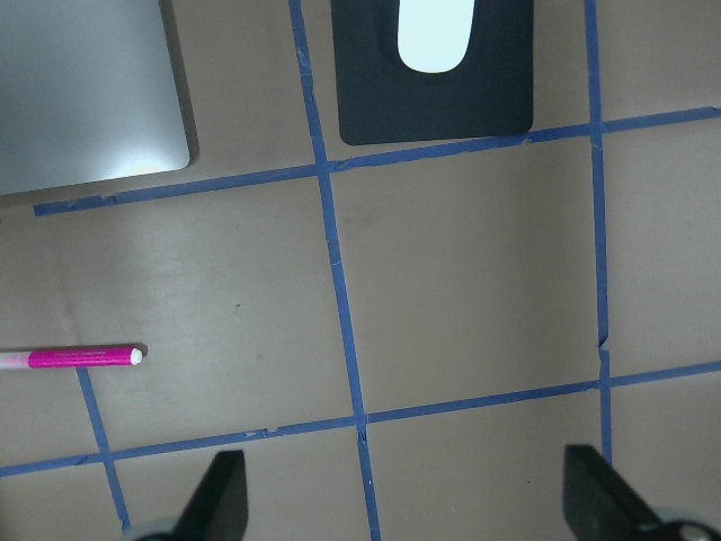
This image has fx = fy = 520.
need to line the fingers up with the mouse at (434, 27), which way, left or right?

Right.

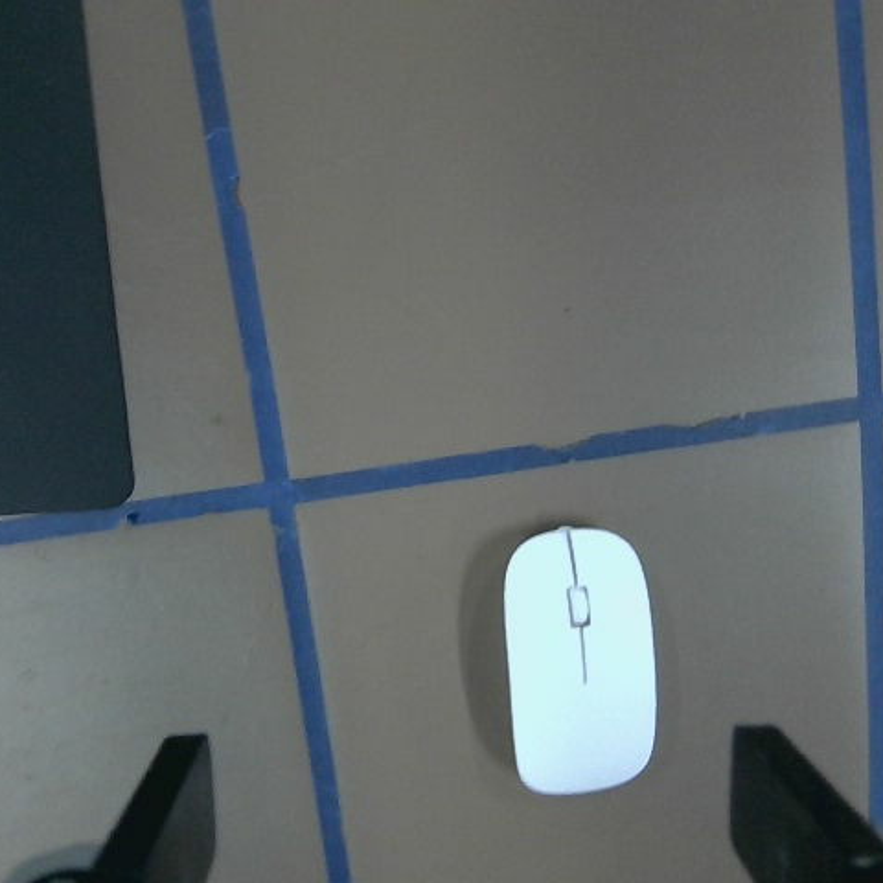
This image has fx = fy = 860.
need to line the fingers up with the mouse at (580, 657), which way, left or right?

Right.

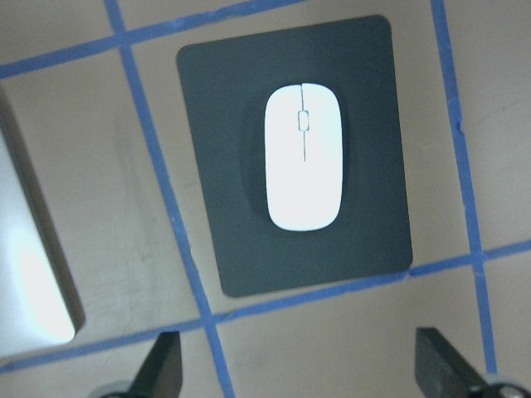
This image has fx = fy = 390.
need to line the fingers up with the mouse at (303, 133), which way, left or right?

Right.

